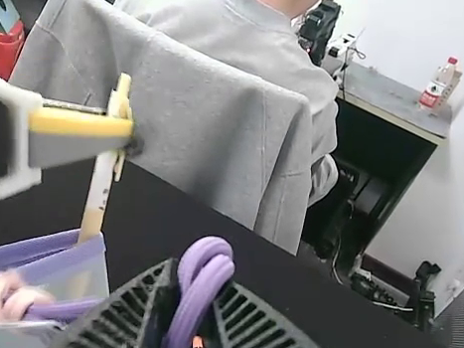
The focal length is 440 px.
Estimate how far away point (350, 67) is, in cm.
200.0
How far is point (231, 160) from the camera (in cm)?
73.6
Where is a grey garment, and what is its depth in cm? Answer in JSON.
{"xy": [226, 133], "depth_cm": 71.6}
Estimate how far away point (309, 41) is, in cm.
125.3
